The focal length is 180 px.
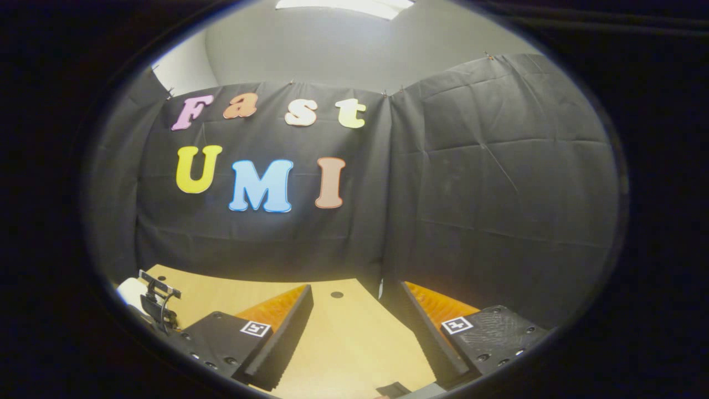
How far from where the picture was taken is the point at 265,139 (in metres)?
0.745

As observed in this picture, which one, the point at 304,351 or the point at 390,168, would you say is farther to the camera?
the point at 390,168

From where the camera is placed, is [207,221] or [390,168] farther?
[390,168]

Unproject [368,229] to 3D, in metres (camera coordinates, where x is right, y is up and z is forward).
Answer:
(0.095, -0.072, 0.954)

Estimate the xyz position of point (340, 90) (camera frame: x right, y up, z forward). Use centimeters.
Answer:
(-5.3, 84.0, 82.5)

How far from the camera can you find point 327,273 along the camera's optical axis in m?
0.917

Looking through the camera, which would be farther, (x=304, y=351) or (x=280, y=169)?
(x=280, y=169)

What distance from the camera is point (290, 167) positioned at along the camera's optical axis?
31.65 inches

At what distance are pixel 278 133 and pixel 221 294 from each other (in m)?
0.863

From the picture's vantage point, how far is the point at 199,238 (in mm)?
657

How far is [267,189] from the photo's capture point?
0.779 meters

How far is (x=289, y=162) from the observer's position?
0.800m

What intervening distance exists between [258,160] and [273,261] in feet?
1.816

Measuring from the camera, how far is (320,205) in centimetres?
86.6

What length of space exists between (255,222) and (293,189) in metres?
0.254

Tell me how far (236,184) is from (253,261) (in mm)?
426

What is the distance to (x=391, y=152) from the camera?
92.2 cm
